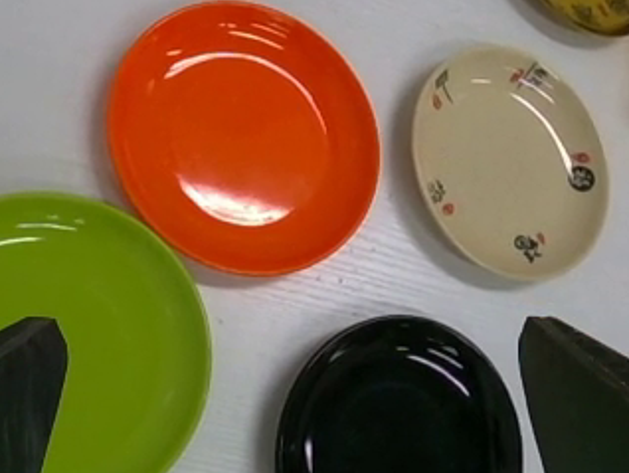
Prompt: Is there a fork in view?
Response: No, there is no fork.

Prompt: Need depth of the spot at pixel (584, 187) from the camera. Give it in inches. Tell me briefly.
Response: 20.1 in, roughly.

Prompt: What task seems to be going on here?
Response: The gripper seems to be getting ready to pick up or move tableware on the table.

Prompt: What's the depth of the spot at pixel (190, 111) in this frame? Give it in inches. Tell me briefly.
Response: Roughly 16.1 in from the viewpoint.

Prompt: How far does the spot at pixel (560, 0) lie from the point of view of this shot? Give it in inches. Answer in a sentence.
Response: I'd estimate 21.3 in.

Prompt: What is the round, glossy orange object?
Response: It is an orange plate.

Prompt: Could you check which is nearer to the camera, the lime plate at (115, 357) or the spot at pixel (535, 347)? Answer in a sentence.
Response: Pretty sure it's the spot at pixel (535, 347).

